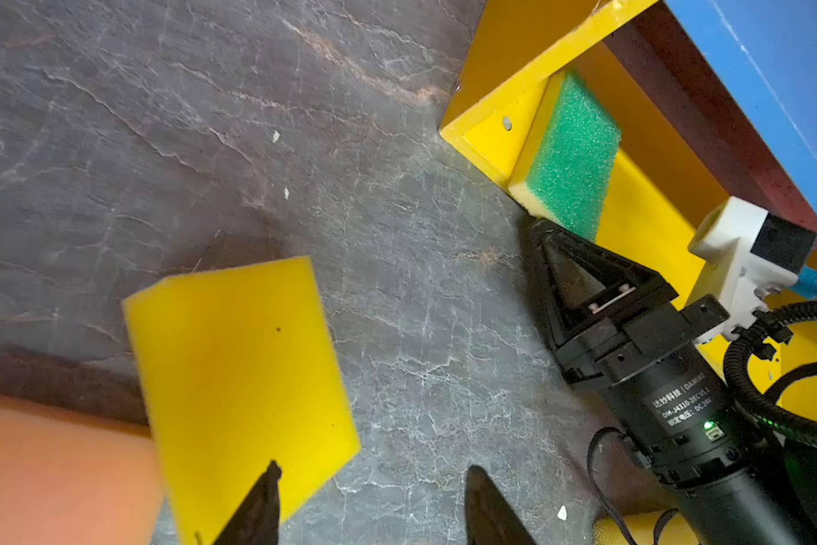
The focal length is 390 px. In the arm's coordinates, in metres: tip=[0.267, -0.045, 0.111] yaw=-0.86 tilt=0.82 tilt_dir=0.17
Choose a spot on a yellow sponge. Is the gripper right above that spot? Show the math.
Yellow sponge: at (246, 400)
Going straight down, the gripper lands at: (288, 446)
Gap right in the picture ≈ -0.018 m
Gap up in the picture ≈ 0.016 m
Picture right, in the arm's axes = (cos(yaw), sin(yaw)) = (cos(-0.86), sin(-0.86)) = (0.652, -0.758)
Picture up, in the arm's axes = (-sin(yaw), cos(yaw)) = (0.758, 0.652)
Move = gap right × picture right + gap up × picture up = -0.018 × (0.652, -0.758) + 0.016 × (0.758, 0.652) = (0.000, 0.024) m
New position = tip + move = (0.267, -0.045) + (0.000, 0.024) = (0.267, -0.021) m
Length of the move = √(0.000² + 0.024²) = 0.024 m
Lined up (within 0.02 m)? 0.024 ≥ 0.02, so no
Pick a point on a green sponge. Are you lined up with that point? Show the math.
Green sponge: at (561, 174)
Going straight down, the gripper lands at: (288, 446)
Gap right in the picture ≈ 0.191 m
Gap up in the picture ≈ 0.145 m
Picture right, in the arm's axes = (cos(yaw), sin(yaw)) = (cos(-0.86), sin(-0.86)) = (0.652, -0.758)
Picture up, in the arm's axes = (-sin(yaw), cos(yaw)) = (0.758, 0.652)
Move = gap right × picture right + gap up × picture up = 0.191 × (0.652, -0.758) + 0.145 × (0.758, 0.652) = (0.234, -0.050) m
New position = tip + move = (0.267, -0.045) + (0.234, -0.050) = (0.501, -0.095) m
Length of the move = √(0.234² + (-0.050)²) = 0.239 m
Lined up (within 0.02 m)? 0.239 ≥ 0.02, so no
